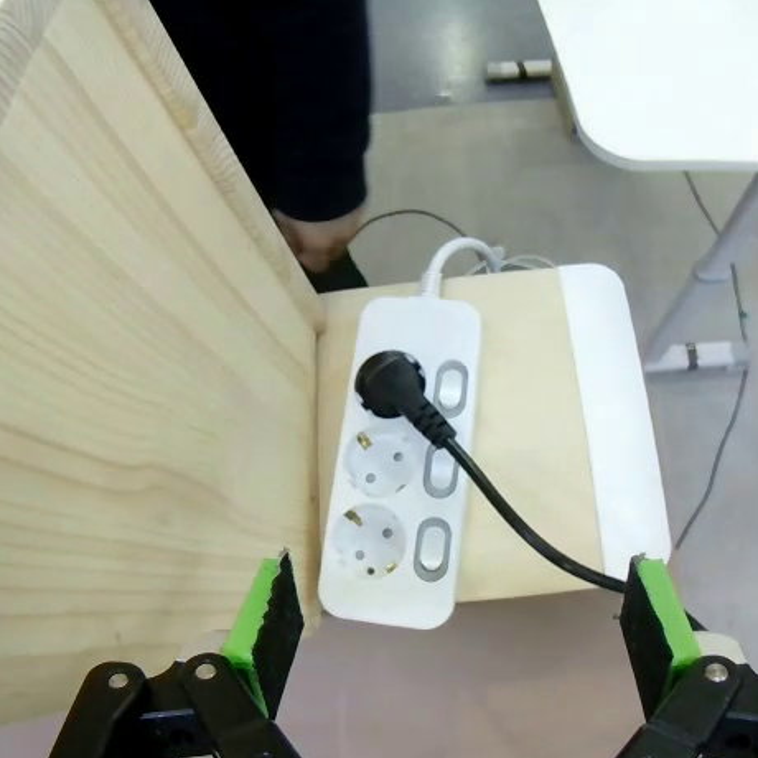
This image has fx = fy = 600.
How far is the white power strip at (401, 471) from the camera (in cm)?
32.2
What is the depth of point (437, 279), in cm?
35.2
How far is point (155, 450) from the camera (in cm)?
16.7
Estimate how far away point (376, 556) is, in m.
0.293
